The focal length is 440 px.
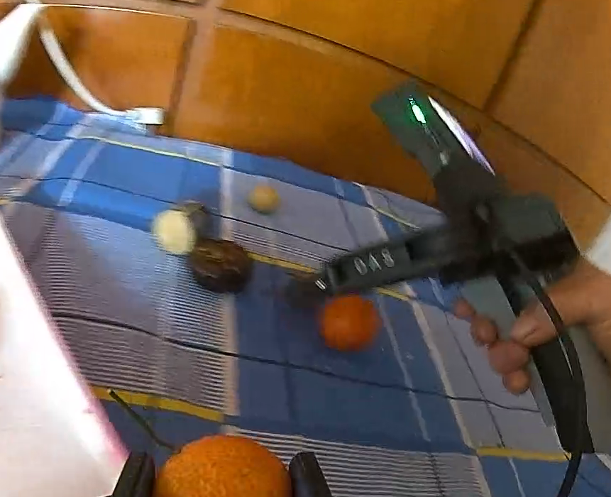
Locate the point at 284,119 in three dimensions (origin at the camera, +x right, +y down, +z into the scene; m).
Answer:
(-0.020, -0.163, 0.535)

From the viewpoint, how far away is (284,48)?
0.48m

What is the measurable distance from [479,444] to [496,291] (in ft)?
0.43

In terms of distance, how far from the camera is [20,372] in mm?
173

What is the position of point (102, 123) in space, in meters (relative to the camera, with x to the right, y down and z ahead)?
(-0.227, -0.159, 0.462)

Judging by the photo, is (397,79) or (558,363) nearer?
(558,363)

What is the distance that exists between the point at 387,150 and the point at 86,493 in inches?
21.14

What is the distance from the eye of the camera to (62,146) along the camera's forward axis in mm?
387

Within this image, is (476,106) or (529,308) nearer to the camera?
(529,308)

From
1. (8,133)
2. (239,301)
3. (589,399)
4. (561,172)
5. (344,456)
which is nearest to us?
(589,399)

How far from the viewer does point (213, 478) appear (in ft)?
0.30

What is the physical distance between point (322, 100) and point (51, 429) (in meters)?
0.48

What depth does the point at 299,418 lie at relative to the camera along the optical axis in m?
0.23

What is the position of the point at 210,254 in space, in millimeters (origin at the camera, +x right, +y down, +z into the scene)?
(-63, 4, 285)

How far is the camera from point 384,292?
0.38m

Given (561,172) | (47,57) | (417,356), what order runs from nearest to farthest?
(417,356) < (47,57) < (561,172)

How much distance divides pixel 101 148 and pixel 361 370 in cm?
32.8

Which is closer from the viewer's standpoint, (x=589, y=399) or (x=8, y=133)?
(x=589, y=399)

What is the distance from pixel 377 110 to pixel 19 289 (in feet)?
0.68

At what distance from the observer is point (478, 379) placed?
33.8cm

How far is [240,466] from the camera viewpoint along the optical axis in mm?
97

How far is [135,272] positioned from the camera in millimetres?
271

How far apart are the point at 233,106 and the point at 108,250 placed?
29.8 centimetres
